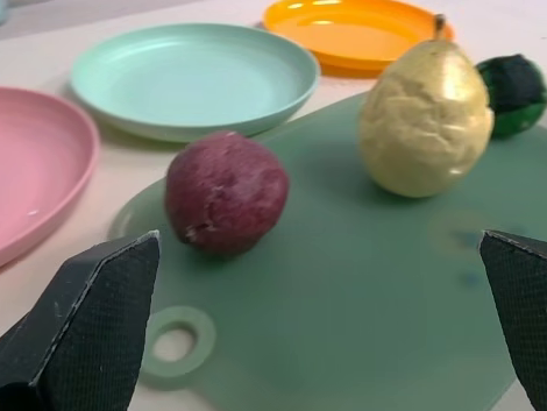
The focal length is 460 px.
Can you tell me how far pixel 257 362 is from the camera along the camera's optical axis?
190 millimetres

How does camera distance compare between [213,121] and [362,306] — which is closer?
[362,306]

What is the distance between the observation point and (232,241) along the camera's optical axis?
213mm

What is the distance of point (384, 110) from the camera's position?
0.245 meters

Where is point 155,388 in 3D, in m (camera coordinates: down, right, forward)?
(0.072, -0.046, 0.179)

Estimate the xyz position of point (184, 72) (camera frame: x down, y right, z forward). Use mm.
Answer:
(-117, -78, 405)

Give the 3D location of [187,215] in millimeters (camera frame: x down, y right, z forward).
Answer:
(5, -38, 208)

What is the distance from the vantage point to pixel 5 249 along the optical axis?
21.8cm

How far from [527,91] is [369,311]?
209mm

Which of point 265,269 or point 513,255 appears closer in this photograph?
point 513,255

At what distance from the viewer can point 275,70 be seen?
16.14 inches

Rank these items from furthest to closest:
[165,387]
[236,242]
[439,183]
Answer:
1. [439,183]
2. [236,242]
3. [165,387]

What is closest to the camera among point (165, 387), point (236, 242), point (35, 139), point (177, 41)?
point (165, 387)

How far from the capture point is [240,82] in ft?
1.304

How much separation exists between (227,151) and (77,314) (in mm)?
154

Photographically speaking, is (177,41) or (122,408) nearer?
(122,408)

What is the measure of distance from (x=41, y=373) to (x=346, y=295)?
17.6 cm

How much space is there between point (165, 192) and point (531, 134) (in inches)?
11.16

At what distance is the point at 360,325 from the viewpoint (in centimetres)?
20.7

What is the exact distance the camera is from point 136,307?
0.287ft

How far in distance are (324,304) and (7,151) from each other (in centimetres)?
22.9

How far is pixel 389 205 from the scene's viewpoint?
27.3cm

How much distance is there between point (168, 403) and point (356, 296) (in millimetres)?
97
